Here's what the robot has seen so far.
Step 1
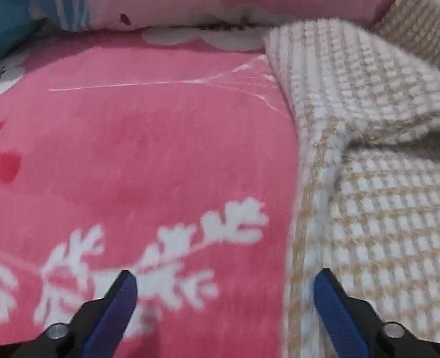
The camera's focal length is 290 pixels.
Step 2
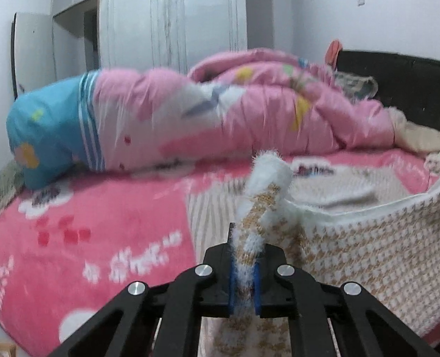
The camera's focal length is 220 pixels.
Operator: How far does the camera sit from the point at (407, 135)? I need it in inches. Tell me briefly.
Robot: Depth: 21.0 inches.
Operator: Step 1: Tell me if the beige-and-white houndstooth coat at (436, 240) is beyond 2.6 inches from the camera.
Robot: yes
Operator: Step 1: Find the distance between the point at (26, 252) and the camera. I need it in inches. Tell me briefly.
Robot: It's about 5.9 inches away.
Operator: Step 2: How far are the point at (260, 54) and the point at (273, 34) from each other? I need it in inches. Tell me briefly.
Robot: Just about 86.5 inches.
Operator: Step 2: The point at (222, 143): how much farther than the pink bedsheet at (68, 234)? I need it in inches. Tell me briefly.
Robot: About 7.1 inches further away.
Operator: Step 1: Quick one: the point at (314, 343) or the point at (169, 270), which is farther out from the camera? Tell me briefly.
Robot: The point at (169, 270) is farther.
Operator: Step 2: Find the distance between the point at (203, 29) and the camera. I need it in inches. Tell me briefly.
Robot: 70.4 inches from the camera.
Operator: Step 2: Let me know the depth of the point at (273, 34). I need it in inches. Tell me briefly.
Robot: I'd say 88.9 inches.
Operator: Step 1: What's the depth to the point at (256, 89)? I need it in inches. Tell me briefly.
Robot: I'd say 9.7 inches.
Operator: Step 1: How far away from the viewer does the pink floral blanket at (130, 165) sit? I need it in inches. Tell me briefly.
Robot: That's 7.5 inches.
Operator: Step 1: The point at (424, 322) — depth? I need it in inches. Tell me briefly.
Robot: Roughly 4.0 inches.
